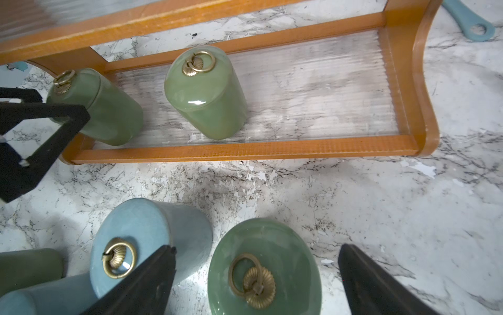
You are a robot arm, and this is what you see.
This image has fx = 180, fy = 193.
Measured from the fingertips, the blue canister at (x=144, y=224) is 3.9 inches away.
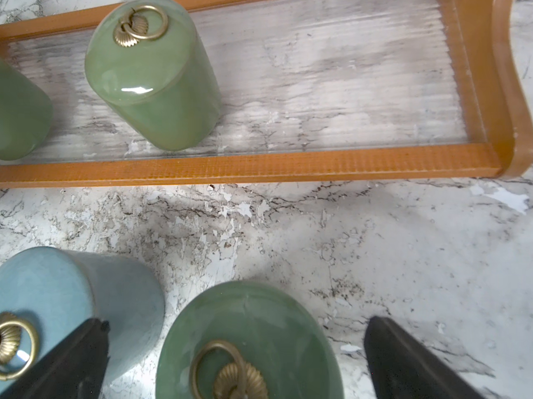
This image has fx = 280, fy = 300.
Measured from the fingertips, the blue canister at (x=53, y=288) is 3.8 inches away.
